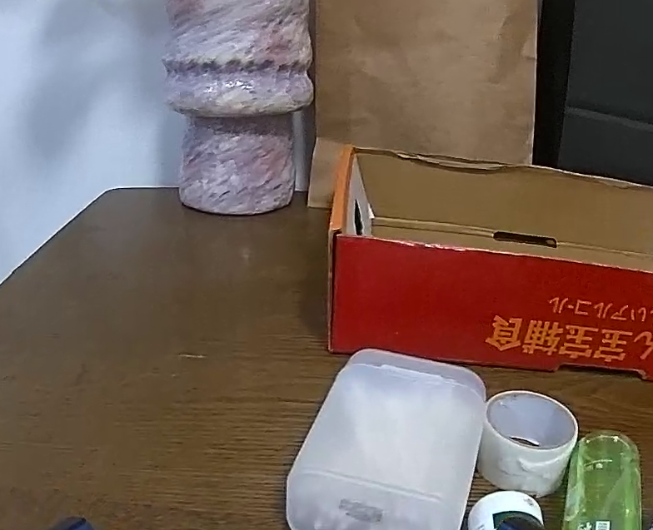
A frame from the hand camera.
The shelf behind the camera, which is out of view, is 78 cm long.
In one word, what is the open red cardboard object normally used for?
Storage
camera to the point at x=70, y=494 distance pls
The camera is separated from the point at x=70, y=494 by 23 centimetres.
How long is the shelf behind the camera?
The shelf behind the camera is 78 cm long.
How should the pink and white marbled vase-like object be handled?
Grip gently and keep it upright
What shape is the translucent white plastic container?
Rectangular with rounded corners
